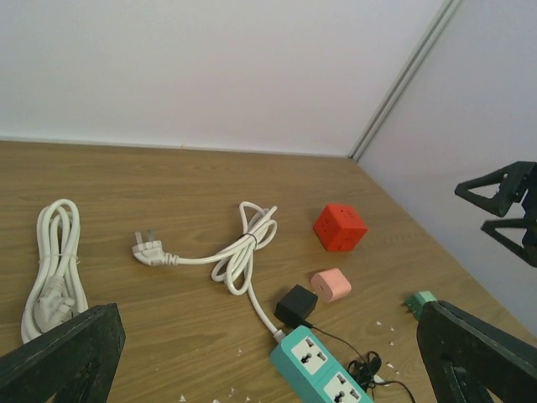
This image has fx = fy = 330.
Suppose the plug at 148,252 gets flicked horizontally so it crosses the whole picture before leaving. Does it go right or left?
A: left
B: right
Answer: B
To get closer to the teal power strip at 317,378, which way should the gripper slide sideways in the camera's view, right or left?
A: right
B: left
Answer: A
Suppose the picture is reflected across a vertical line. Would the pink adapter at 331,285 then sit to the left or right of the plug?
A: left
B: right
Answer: A
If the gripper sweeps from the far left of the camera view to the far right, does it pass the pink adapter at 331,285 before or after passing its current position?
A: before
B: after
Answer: B
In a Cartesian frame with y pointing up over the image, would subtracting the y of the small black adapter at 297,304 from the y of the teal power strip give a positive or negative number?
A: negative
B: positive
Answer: A
